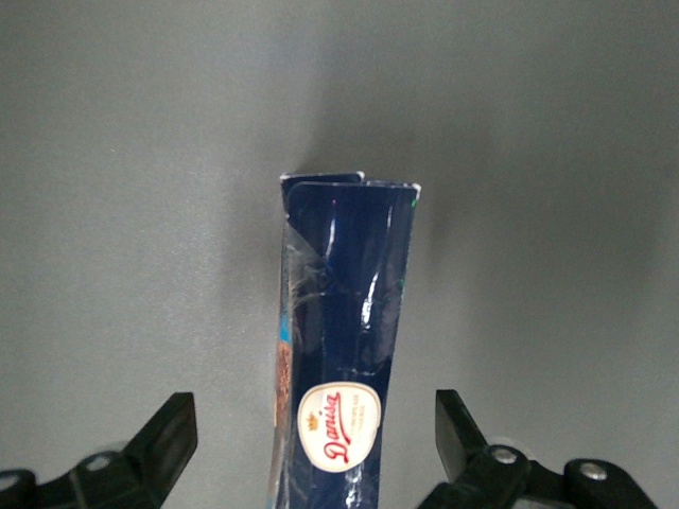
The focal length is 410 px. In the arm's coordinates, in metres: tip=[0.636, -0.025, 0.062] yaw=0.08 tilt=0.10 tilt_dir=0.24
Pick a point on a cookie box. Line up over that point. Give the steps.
Cookie box: at (346, 276)
Spot straight below the gripper: (311, 391)
Offset right in the image ≈ 0.013 m
Offset up in the image ≈ 0.050 m
Image right, in the arm's axes = (cos(yaw), sin(yaw)) = (cos(0.08), sin(0.08)) = (0.997, 0.080)
Image up, in the arm's axes = (-sin(yaw), cos(yaw)) = (-0.080, 0.997)
Move = offset right × image right + offset up × image up = 0.013 × (0.997, 0.080) + 0.050 × (-0.080, 0.997) = (0.009, 0.051) m
Target = tip + move = (0.636, -0.025) + (0.009, 0.051) = (0.645, 0.026) m
Distance to move = √(0.009² + 0.051²) = 0.052 m
Lined up to begin with (within 0.02 m)? 0.052 ≥ 0.02, so no
